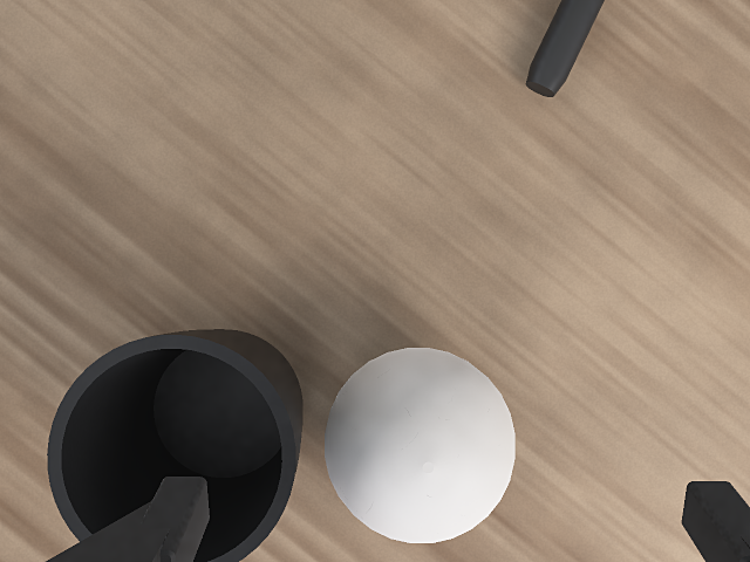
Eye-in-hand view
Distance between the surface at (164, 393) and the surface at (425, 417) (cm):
9.7 cm
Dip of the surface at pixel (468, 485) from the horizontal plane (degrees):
24 deg
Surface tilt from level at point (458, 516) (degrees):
38 deg
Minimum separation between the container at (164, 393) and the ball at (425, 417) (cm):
0.7 cm
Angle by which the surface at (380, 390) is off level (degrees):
51 deg
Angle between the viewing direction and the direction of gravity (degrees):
1 deg
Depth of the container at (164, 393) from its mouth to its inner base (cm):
6.6 cm
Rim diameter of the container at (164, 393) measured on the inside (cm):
5.3 cm
